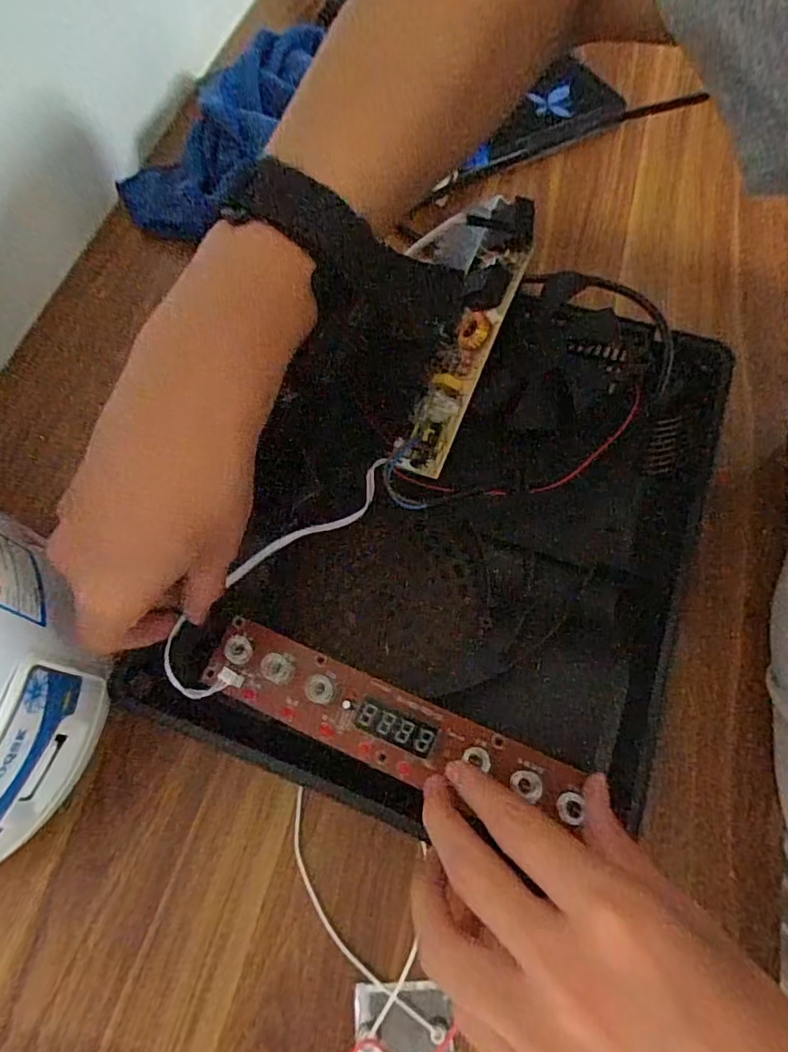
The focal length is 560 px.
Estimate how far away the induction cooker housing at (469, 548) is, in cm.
35.0
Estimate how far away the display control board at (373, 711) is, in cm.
28.1
